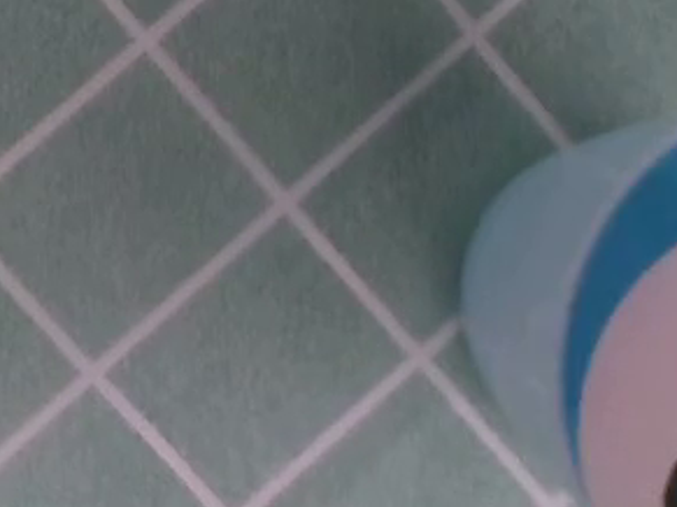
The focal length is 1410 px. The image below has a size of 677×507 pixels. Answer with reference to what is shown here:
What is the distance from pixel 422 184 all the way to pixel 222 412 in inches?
2.34

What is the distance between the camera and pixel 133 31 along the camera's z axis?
269 mm

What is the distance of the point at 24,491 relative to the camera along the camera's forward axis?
26.8cm

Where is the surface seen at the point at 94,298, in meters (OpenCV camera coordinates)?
(-0.047, 0.009, 0.269)

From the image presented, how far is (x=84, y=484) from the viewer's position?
27.0 cm

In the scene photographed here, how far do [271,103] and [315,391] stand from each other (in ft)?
0.188

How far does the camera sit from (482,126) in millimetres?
279

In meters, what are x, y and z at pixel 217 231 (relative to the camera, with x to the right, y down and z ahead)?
(-0.023, -0.004, 0.273)

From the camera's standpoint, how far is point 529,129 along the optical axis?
28.0 centimetres

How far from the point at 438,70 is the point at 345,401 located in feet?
0.221

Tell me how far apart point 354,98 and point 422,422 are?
0.065 m

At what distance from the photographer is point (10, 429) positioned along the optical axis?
0.267 meters

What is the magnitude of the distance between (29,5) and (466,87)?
0.086m

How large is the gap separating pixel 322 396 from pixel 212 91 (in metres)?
0.063

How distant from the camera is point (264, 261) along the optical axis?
0.900 feet

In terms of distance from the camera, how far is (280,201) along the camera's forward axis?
27.4cm

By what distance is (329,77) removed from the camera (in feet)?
0.901

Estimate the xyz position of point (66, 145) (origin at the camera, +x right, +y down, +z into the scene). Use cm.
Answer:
(-5.2, -2.1, 26.8)
